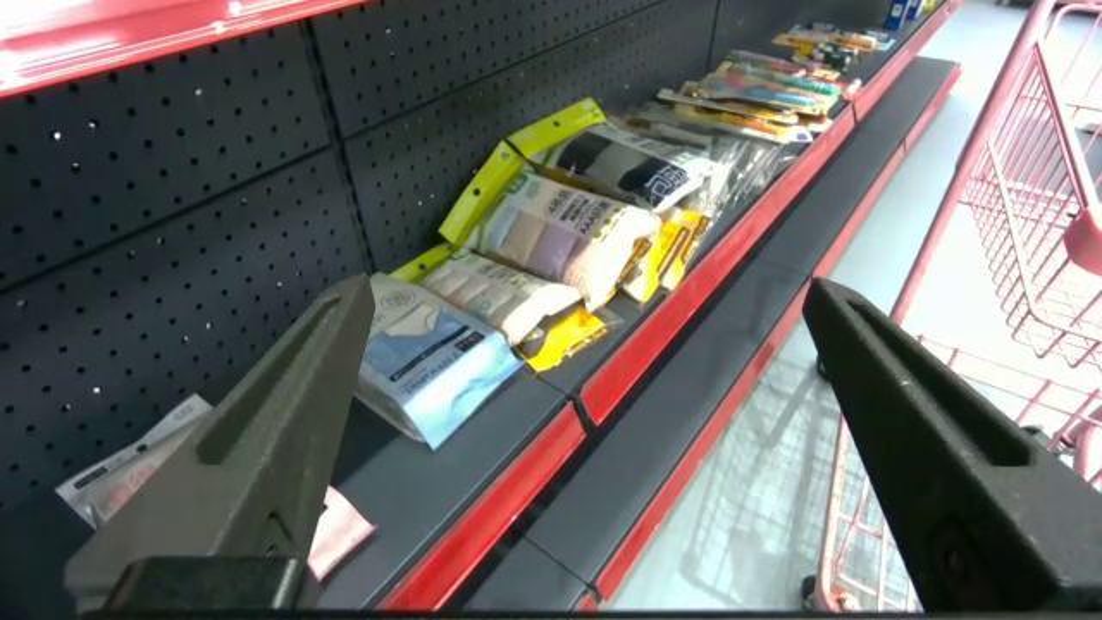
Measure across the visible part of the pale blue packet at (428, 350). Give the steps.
Actual span ≈ 12.7 cm
Endpoints: (388, 419), (454, 308)
Span in pixels = sqrt((454 - 388)^2 + (419 - 308)^2) = 129 px
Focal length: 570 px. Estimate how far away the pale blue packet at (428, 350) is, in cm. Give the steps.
Distance = focal length * actual span / span in pixels = 570 * 12.7 / 129 = 56.1 cm
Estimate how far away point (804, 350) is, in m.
1.277
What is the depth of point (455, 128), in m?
0.694
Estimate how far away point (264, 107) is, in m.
0.514
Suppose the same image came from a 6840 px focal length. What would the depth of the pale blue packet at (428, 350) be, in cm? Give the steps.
Distance = focal length * actual span / span in pixels = 6840 * 12.7 / 129 = 673.4 cm
